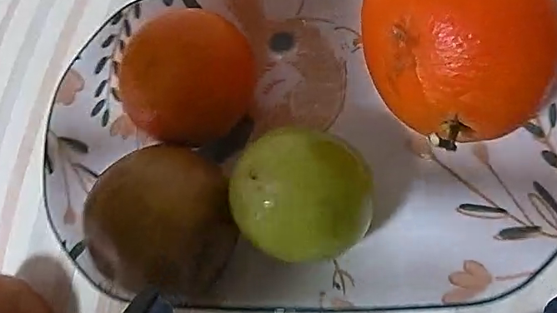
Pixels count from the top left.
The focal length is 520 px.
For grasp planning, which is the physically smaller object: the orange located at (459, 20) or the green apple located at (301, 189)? green apple
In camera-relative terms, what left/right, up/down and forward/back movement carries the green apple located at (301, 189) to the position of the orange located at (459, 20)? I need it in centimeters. right by 5.2, up by 5.5, back by 1.5
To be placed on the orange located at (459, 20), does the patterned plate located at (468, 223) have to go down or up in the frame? up
